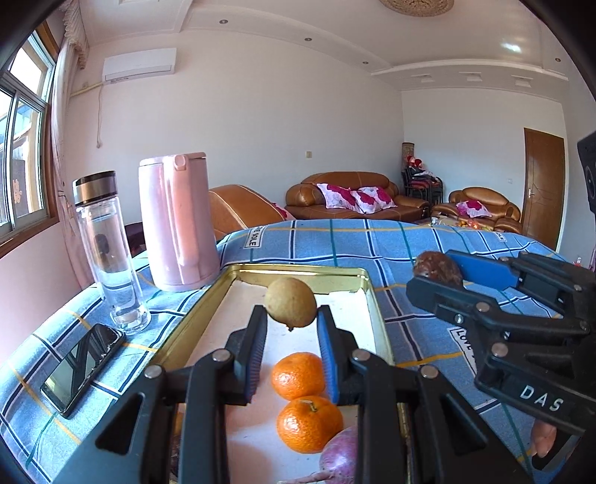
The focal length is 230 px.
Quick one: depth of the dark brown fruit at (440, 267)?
Estimated at 11.3 centimeters.
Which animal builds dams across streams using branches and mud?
The beaver
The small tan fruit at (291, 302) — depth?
About 11.1 centimeters.
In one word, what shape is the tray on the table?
Rectangular
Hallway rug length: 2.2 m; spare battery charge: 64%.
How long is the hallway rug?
The hallway rug is 2.2 m long.
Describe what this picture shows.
Black gripper jaws hold a round tan fruit above a tray with two orange fruits and a purple bulb, on a table with a blue checked cloth in a living room with brown sofas.
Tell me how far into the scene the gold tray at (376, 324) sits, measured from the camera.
Roughly 23.1 centimeters.
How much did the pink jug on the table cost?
I can't tell from the photo what the pink jug cost.
